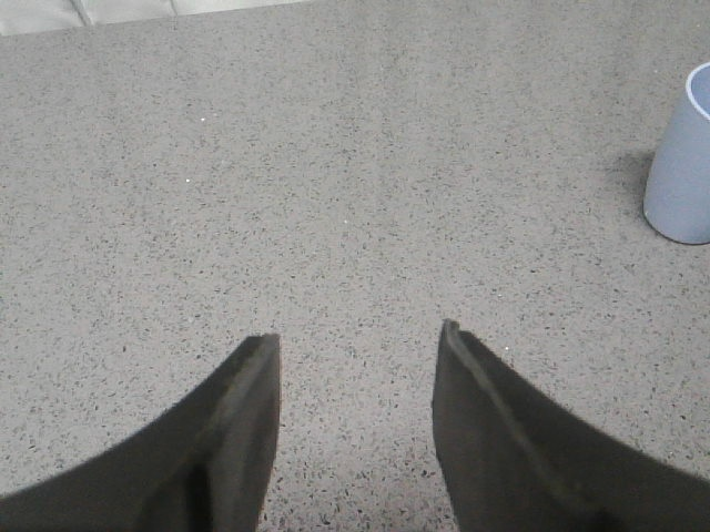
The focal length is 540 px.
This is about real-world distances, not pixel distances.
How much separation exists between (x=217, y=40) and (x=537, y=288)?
406 mm

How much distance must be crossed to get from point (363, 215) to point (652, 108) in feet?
0.905

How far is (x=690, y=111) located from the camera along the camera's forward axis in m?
0.320

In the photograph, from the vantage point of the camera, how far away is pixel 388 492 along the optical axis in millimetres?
290

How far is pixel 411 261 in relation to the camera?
0.382 meters

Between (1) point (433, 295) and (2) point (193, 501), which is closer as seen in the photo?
(2) point (193, 501)

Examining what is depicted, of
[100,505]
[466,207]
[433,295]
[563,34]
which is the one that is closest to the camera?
[100,505]

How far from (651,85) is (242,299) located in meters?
0.405

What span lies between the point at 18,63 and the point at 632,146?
1.908 ft

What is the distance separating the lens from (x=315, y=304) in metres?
0.363

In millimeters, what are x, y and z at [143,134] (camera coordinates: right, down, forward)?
(-185, -93, 476)

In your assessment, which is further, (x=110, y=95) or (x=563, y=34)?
(x=563, y=34)

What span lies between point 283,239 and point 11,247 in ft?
0.654

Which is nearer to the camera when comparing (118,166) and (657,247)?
(657,247)

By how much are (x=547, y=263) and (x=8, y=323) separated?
36.4cm

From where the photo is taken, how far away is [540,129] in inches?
18.17

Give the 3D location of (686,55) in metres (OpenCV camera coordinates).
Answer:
(0.312, -0.175, 0.518)

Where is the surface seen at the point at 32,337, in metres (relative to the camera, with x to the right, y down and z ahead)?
(-0.209, 0.062, 0.356)

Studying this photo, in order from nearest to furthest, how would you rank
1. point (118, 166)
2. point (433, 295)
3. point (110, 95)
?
point (433, 295) < point (118, 166) < point (110, 95)

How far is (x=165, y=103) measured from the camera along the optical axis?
501 mm

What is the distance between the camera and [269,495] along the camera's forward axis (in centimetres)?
29.1

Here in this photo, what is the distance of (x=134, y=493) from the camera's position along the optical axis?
0.063 metres

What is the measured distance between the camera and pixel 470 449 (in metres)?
0.095
